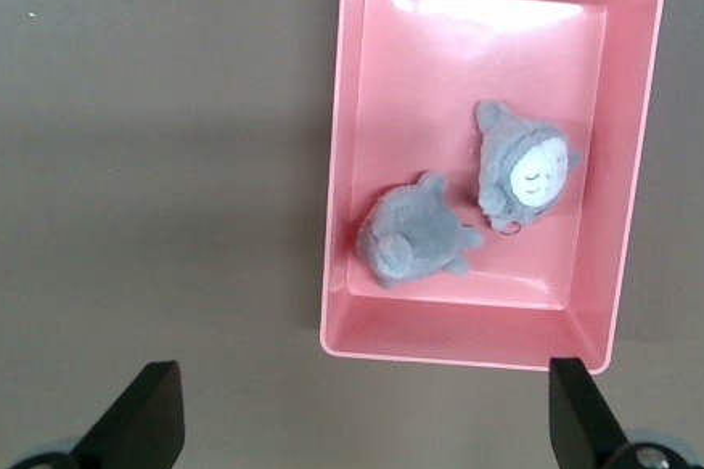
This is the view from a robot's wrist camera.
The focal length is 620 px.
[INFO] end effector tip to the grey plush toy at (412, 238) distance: 36.3 centimetres
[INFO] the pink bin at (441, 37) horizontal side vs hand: Right
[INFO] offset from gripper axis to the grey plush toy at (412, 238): Right by 1.8 centimetres, down by 6.2 centimetres
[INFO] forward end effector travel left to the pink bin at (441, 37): 41.3 centimetres
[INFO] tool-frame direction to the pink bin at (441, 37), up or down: Up
